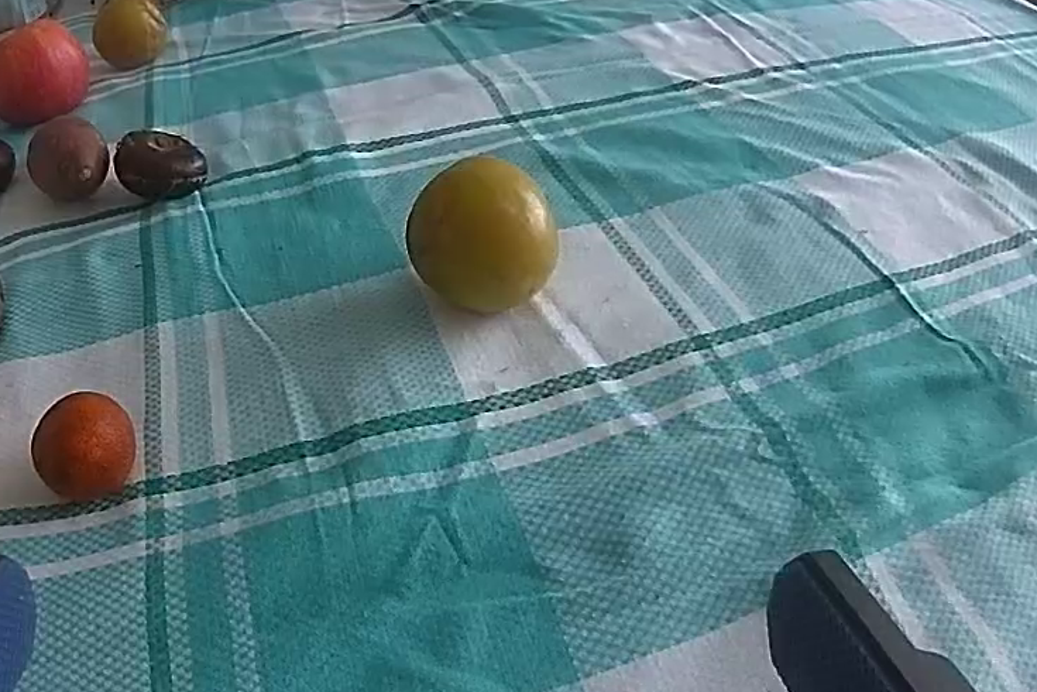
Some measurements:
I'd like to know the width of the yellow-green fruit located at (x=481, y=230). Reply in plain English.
Edge to edge, the yellow-green fruit located at (x=481, y=230) spans 4.9 centimeters.
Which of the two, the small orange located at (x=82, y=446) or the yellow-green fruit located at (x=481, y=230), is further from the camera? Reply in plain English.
Comparing the small orange located at (x=82, y=446) with the yellow-green fruit located at (x=481, y=230), the object at greater depth is the yellow-green fruit.
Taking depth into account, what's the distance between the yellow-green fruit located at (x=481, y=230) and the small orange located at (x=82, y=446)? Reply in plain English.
A straight line from the yellow-green fruit located at (x=481, y=230) to the small orange located at (x=82, y=446) would be 13.8 centimeters long.
